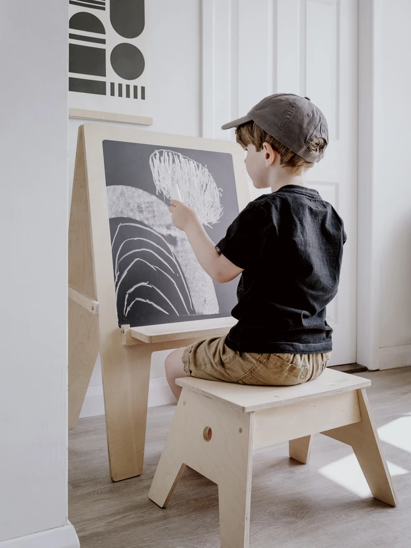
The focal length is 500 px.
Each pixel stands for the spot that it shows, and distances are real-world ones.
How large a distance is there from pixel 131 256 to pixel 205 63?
3.53 ft

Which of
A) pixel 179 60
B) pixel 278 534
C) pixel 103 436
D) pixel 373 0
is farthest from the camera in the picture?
pixel 373 0

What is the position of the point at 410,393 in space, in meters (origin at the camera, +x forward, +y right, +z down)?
(2.19, 0.91, 0.53)

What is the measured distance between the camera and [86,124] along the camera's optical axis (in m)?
1.49

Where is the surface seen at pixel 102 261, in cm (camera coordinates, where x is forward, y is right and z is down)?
(143, -30, -3)

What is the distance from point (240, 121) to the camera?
4.26ft

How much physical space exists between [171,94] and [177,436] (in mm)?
1431

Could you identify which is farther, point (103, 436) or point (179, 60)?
point (179, 60)

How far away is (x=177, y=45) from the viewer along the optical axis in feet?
6.80

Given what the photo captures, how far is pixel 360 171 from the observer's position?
2.62 metres

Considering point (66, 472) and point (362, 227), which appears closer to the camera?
point (66, 472)

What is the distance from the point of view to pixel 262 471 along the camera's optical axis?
1445mm

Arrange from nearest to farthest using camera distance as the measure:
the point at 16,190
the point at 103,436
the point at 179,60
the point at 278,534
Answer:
the point at 16,190, the point at 278,534, the point at 103,436, the point at 179,60

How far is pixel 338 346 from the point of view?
2604mm

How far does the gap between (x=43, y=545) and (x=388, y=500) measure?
83 centimetres

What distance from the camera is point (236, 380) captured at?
1.16 meters

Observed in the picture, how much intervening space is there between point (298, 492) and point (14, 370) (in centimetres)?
83

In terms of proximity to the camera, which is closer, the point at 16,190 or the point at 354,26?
the point at 16,190

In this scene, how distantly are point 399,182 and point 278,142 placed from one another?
171 centimetres

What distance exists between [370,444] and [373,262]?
1497 mm

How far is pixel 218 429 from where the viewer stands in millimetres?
1103

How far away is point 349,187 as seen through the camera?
2.62 m

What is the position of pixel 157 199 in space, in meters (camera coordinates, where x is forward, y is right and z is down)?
(1.60, -0.16, -0.24)
